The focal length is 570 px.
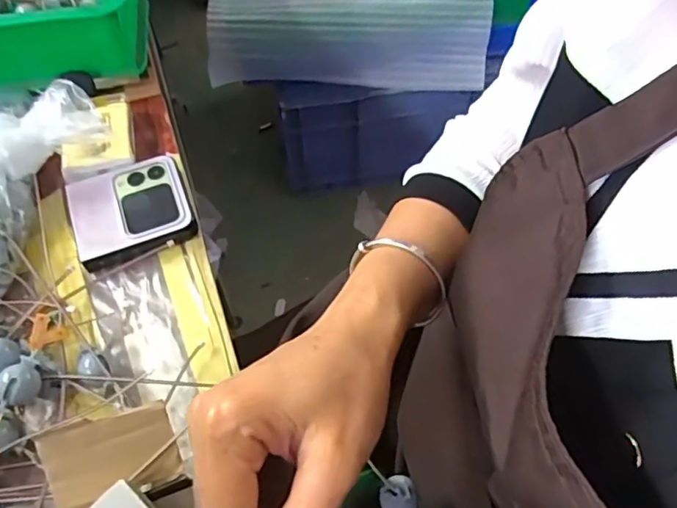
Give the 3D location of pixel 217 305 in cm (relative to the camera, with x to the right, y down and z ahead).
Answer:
(-8.9, 3.8, 42.1)

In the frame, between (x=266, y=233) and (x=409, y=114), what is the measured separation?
1.358 feet

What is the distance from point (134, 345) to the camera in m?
0.404

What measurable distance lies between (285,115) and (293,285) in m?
0.358

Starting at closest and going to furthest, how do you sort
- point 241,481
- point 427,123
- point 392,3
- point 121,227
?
point 241,481, point 121,227, point 392,3, point 427,123

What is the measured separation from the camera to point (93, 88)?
1.704 ft

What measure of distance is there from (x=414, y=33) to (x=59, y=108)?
753 mm

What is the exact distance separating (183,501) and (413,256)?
193 mm

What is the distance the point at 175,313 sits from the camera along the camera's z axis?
16.28 inches

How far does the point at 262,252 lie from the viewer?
4.169 feet

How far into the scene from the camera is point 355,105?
1109mm

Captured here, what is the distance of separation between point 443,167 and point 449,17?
0.761 meters

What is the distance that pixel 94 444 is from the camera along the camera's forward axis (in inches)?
12.86

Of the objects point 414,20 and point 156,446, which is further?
point 414,20

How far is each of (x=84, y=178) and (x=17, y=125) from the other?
0.061 metres

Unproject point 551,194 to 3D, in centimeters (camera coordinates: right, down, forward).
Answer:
(8.6, -2.4, 23.1)

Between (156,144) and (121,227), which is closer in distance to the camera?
(121,227)

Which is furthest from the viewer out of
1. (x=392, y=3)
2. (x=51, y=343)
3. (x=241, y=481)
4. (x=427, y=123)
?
(x=427, y=123)

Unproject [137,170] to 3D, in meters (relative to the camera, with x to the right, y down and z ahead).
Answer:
(-0.162, -0.067, 0.460)

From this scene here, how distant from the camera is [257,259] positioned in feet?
4.136

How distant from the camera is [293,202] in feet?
4.400

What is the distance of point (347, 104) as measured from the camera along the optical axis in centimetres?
110.4

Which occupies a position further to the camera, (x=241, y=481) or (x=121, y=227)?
(x=121, y=227)
